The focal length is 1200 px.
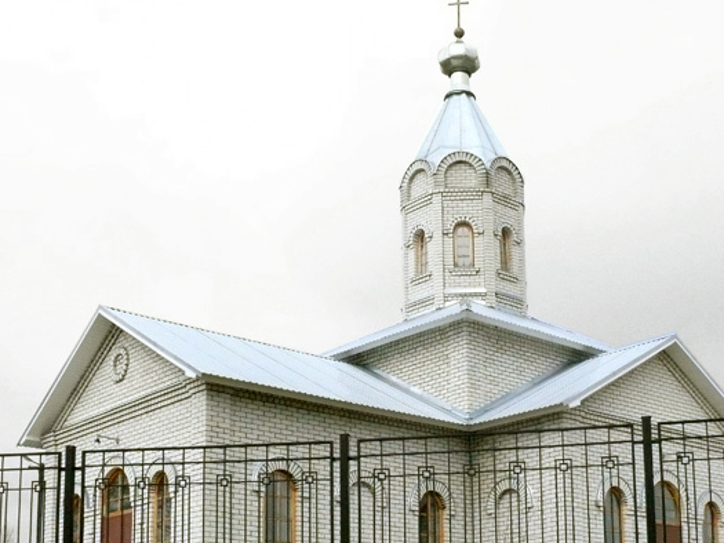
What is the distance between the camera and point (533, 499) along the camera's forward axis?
16294 mm

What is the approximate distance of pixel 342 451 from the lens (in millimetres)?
9670

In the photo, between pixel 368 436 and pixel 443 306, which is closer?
pixel 368 436

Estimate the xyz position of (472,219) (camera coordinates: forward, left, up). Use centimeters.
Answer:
(2047, -189, 89)

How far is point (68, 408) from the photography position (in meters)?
17.9

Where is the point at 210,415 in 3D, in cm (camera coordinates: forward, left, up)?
(1485, 187, -178)

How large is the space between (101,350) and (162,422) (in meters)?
2.07

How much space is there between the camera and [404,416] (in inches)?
643

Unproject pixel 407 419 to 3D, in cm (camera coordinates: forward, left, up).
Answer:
(1649, -63, -204)

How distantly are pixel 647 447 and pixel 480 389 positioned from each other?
9230 mm

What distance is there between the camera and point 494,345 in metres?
18.8

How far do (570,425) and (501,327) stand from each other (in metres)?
2.43

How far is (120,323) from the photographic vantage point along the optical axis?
1624 centimetres

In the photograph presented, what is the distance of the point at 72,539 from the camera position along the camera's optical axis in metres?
10.3

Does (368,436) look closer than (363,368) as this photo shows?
Yes

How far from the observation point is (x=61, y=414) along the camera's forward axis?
711 inches

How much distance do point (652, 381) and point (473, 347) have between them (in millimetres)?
2933

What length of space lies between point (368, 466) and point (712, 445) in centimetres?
631

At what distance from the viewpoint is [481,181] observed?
20642 mm

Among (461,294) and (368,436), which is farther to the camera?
(461,294)

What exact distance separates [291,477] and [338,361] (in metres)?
4.49
